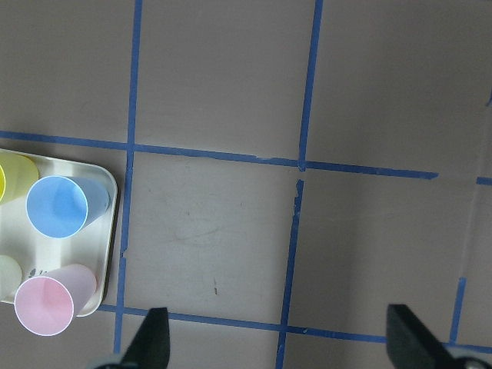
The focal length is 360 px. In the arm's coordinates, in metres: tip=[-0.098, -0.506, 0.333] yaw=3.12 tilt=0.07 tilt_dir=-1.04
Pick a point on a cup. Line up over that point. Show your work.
Cup: at (48, 300)
Spot straight below the gripper: (267, 213)
Gap right in the image ≈ -0.297 m
Gap up in the image ≈ -0.108 m
Image right, in the arm's axes = (cos(yaw), sin(yaw)) = (cos(3.12), sin(3.12)) = (-1.000, 0.022)
Image up, in the arm's axes = (-sin(yaw), cos(yaw)) = (-0.022, -1.000)
Move = gap right * image right + gap up * image up = -0.297 * (-1.000, 0.022) + (-0.108) * (-0.022, -1.000) = (0.299, 0.101) m
Goal = tip + move = (-0.098, -0.506) + (0.299, 0.101) = (0.201, -0.405) m
Length of the move = sqrt(0.299^2 + 0.101^2) = 0.316 m
Lined up before the move (within 0.02 m)? 0.316 >= 0.02, so no
